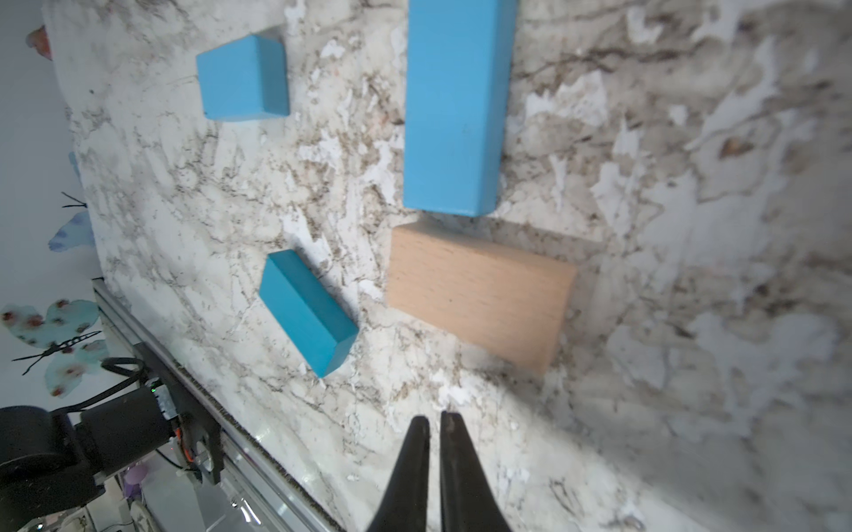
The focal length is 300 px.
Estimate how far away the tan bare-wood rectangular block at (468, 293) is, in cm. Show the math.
Real span ~ 5.9 cm
Opposite edges: (389, 270), (562, 321)
Apparent span = sqrt((562 - 389)**2 + (321 - 270)**2) = 180 px
Depth = focal length * real span / apparent span = 300 * 5.9 / 180 = 9.8 cm
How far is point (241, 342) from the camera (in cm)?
22.7
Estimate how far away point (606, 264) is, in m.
0.09
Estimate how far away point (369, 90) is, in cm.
11.7
